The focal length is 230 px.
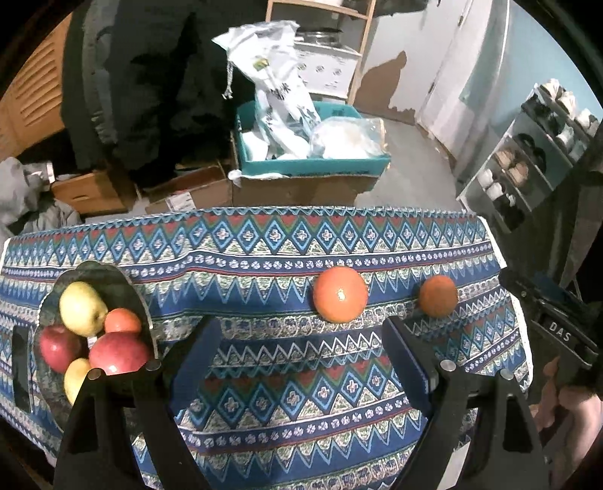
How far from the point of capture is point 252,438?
7.22 inches

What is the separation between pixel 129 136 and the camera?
0.350m

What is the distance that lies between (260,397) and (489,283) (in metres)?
0.456

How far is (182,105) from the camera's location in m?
0.426

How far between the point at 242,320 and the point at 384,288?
206 millimetres

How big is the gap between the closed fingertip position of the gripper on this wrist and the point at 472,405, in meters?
0.102

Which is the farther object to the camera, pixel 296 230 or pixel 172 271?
pixel 296 230

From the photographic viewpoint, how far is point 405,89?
1280 mm

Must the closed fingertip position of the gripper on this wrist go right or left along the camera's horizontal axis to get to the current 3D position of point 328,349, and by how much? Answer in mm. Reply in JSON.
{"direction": "right", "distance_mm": 36}

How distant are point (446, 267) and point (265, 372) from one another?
35.1cm

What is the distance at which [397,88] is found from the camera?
1275 millimetres

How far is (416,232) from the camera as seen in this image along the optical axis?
369 mm

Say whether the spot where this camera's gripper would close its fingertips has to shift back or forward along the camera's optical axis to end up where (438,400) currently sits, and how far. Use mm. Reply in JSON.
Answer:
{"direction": "back", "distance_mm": 76}

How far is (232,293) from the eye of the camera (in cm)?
26.5

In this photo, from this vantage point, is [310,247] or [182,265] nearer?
[182,265]

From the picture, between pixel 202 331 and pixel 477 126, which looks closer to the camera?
pixel 202 331

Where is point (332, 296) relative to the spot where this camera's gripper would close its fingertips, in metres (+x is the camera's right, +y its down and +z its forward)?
(0.036, 0.011, 0.117)

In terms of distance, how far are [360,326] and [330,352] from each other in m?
0.054

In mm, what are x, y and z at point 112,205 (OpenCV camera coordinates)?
(-705, -181, 644)

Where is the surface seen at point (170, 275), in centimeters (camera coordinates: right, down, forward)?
(-16.9, 2.8, 26.7)

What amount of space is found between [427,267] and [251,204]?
1.327 feet

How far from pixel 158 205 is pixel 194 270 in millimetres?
469

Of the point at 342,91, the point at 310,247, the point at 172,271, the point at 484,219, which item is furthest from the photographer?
the point at 342,91

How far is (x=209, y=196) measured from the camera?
64.7 cm

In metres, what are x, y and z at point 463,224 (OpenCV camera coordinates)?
(0.347, -0.062, 0.398)

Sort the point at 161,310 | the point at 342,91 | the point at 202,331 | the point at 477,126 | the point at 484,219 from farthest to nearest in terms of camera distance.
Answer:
1. the point at 477,126
2. the point at 342,91
3. the point at 484,219
4. the point at 161,310
5. the point at 202,331

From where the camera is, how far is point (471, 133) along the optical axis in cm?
101.7
